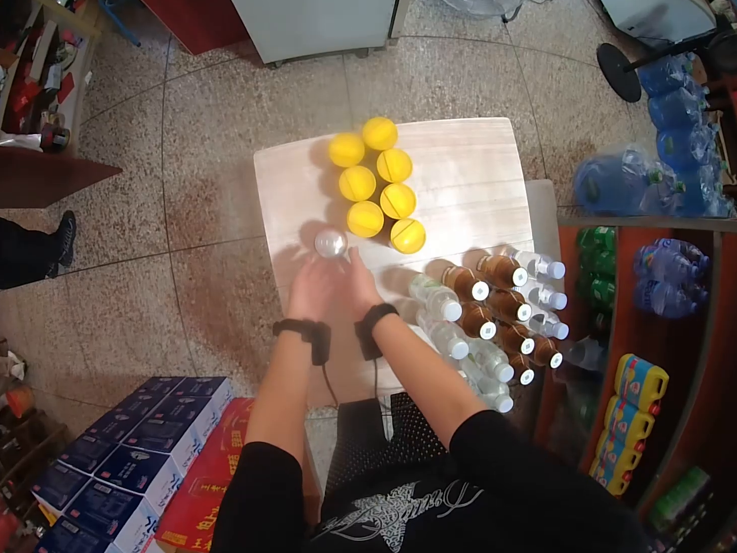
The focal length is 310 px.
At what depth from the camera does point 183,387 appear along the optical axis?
43.44 inches

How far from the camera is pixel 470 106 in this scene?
44.01 inches

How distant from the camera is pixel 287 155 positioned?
0.623 metres

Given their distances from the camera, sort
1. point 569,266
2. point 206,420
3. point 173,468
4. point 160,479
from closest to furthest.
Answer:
point 160,479 < point 173,468 < point 206,420 < point 569,266

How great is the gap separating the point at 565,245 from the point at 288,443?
3.936 feet

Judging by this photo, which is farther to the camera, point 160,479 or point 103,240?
point 103,240

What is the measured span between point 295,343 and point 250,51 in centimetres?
129.6

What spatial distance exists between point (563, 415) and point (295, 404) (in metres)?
1.292

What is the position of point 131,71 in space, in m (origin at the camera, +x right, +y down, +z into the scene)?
(-1.198, -1.051, 0.960)

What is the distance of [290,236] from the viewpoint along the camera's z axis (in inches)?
25.63

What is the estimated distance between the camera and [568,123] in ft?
3.710

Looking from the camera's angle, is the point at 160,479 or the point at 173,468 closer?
the point at 160,479

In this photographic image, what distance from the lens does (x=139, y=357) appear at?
117.6 cm

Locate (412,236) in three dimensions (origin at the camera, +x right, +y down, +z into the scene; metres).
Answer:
(0.079, -0.071, 0.544)

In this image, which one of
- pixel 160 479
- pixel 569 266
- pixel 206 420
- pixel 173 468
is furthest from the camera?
pixel 569 266

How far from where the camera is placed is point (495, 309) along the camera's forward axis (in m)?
0.625

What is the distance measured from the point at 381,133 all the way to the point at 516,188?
14.25 inches

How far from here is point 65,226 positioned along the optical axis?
3.292ft

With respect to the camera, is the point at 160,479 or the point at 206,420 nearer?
the point at 160,479

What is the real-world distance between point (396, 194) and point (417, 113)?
2.600ft

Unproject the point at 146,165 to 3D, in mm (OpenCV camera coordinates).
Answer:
(-1006, -506, 1075)

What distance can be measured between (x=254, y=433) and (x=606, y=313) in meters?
1.378

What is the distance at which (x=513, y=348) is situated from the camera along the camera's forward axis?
614mm
